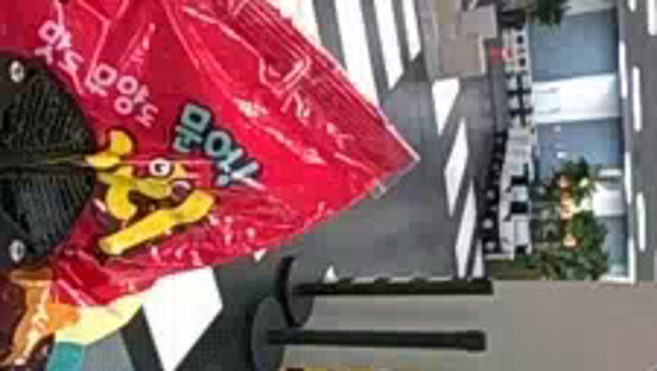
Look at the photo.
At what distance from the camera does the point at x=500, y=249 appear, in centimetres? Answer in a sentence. The estimated depth of the point at x=500, y=249 from the camera is 939.5 centimetres.
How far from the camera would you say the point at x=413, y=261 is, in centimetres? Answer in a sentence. The point at x=413, y=261 appears at a camera distance of 531.3 centimetres.
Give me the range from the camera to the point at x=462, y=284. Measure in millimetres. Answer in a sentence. The estimated depth of the point at x=462, y=284 from the camera is 2710 millimetres.
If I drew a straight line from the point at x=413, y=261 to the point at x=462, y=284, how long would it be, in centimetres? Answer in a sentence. The straight-line distance between the point at x=413, y=261 and the point at x=462, y=284 is 261.5 centimetres.
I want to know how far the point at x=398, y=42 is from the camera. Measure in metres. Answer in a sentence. The point at x=398, y=42 has a depth from the camera of 5.264 metres.
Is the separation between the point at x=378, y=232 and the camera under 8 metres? yes
